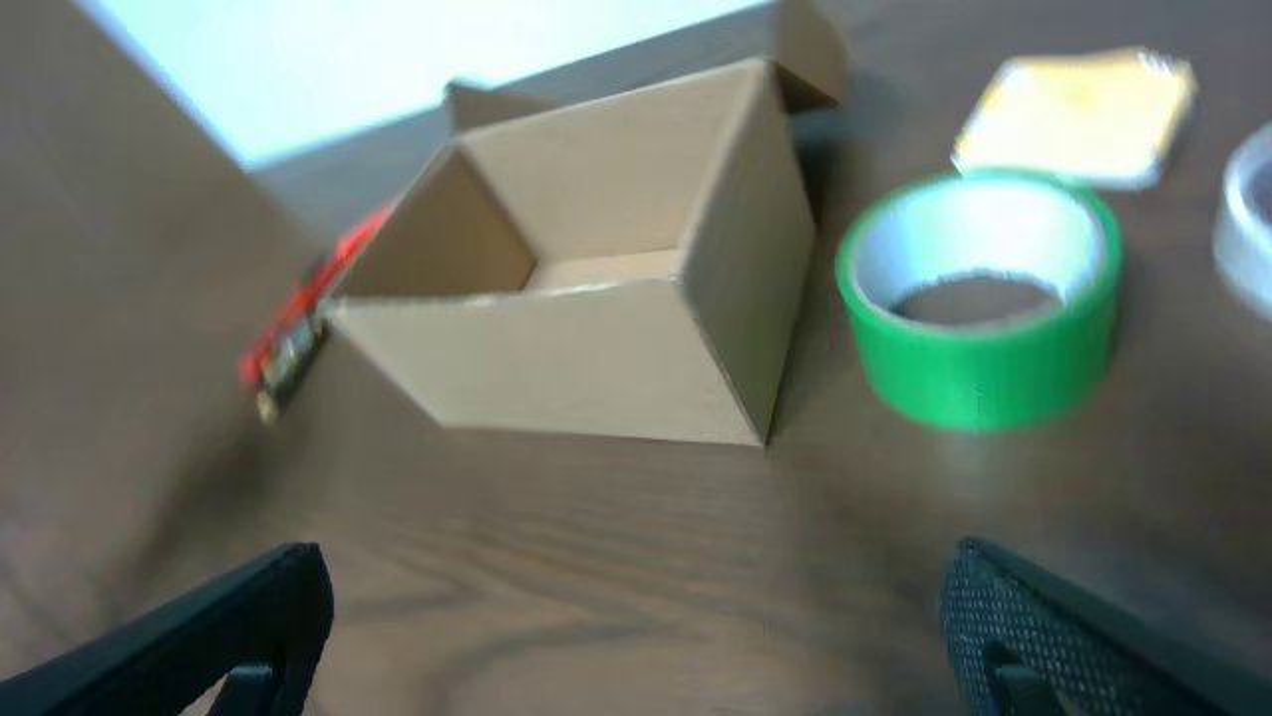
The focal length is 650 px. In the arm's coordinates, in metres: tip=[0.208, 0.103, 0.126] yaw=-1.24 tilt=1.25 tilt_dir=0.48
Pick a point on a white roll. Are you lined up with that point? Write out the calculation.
White roll: pixel (1243, 225)
Where the gripper would land, going straight down: below the image
Offset right in the image ≈ 0.173 m
Offset up in the image ≈ 0.139 m
Image right, in the arm's axes = (cos(yaw), sin(yaw)) = (cos(-1.24), sin(-1.24)) = (0.325, -0.946)
Image up, in the arm's axes = (-sin(yaw), cos(yaw)) = (0.946, 0.325)
Move = offset right × image right + offset up × image up = 0.173 × (0.325, -0.946) + 0.139 × (0.946, 0.325) = (0.188, -0.118) m
Goal = tip + move = (0.208, 0.103) + (0.188, -0.118) = (0.396, -0.015) m
Length of the move = √(0.188² + (-0.118)²) = 0.222 m
Lined up (within 0.02 m)? 0.222 ≥ 0.02, so no
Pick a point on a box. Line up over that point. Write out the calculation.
Box: pixel (567, 291)
Where the gripper would land, going straight down: below the image
Offset right in the image ≈ -0.039 m
Offset up in the image ≈ 0.126 m
Image right, in the arm's axes = (cos(yaw), sin(yaw)) = (cos(-1.24), sin(-1.24)) = (0.325, -0.946)
Image up, in the arm's axes = (-sin(yaw), cos(yaw)) = (0.946, 0.325)
Move = offset right × image right + offset up × image up = -0.039 × (0.325, -0.946) + 0.126 × (0.946, 0.325) = (0.107, 0.078) m
Goal = tip + move = (0.208, 0.103) + (0.107, 0.078) = (0.315, 0.181) m
Length of the move = √(0.107² + 0.078²) = 0.132 m
Already lined up (within 0.02 m)? 0.132 ≥ 0.02, so no
